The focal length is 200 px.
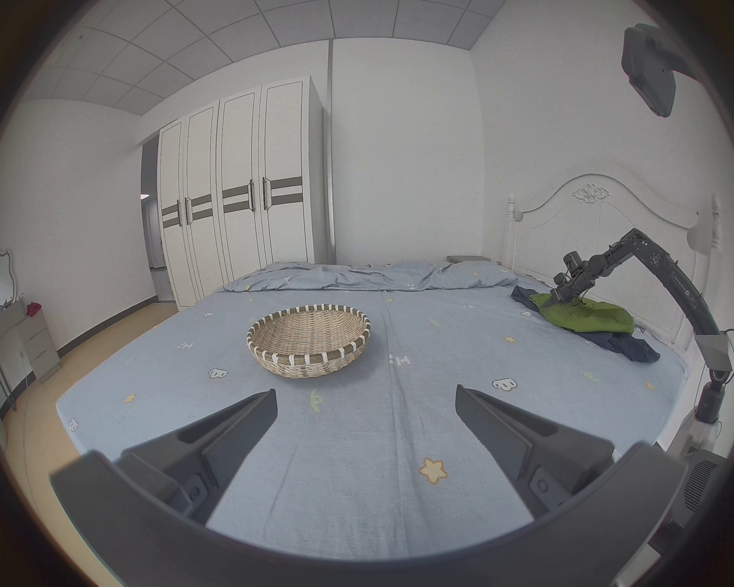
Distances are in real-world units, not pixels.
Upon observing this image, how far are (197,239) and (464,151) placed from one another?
260.5 cm

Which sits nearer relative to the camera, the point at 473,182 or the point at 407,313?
the point at 407,313

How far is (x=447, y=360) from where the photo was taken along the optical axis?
16.30 inches

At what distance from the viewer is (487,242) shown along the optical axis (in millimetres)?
1789

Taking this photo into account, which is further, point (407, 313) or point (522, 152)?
point (522, 152)

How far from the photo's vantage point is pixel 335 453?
0.226 meters

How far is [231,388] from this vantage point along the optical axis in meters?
0.326

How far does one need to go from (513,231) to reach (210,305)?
1.984 metres

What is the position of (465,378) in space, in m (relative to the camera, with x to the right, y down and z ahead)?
(0.198, 0.169, 0.357)

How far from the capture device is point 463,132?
4.982 ft

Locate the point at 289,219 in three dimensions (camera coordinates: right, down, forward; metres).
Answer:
(-0.553, -0.539, 1.325)

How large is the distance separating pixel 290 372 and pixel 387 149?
2007 mm

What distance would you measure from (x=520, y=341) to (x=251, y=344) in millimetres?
658

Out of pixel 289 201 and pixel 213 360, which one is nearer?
pixel 213 360

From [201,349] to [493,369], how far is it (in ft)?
2.437

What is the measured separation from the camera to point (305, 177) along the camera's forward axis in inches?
48.64

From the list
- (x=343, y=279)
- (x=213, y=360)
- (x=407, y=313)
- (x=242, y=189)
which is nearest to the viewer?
(x=213, y=360)

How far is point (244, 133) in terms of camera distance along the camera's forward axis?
109.1 cm

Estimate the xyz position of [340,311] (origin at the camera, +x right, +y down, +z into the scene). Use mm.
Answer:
(-74, 47, 545)

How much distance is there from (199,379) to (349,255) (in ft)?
5.602

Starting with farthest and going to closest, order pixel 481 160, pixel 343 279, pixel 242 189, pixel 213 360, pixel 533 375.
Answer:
pixel 481 160 > pixel 242 189 > pixel 343 279 > pixel 213 360 > pixel 533 375

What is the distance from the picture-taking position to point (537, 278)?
3.531 ft

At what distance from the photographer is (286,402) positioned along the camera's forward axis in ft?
1.021
